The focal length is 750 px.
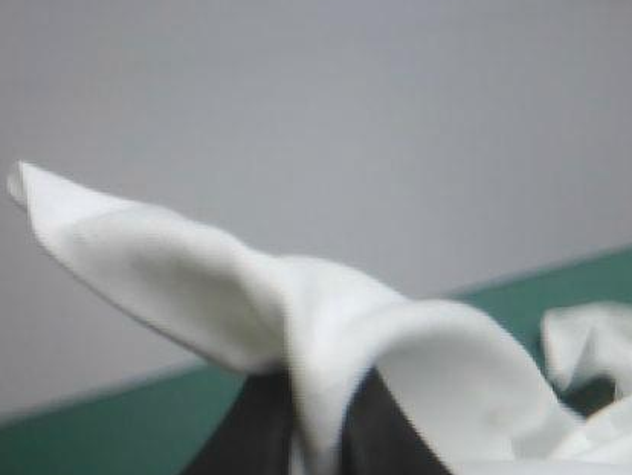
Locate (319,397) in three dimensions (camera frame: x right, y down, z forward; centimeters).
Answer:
(0.1, 2.2, 10.3)

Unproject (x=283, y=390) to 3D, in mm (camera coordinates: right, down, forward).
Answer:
(-4, 21, 102)

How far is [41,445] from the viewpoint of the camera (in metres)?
0.543

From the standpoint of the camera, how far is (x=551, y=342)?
0.602 m

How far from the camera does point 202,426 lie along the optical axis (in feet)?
1.837

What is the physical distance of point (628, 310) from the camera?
65.1 centimetres

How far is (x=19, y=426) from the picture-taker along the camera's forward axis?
550 millimetres

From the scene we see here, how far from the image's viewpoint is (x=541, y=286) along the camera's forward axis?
0.669 meters

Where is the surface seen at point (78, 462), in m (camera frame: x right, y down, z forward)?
(-0.165, 0.156, 0.536)

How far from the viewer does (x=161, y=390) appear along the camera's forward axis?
1.899 ft

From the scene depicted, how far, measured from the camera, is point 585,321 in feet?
2.006

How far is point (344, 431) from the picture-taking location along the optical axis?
0.312 feet
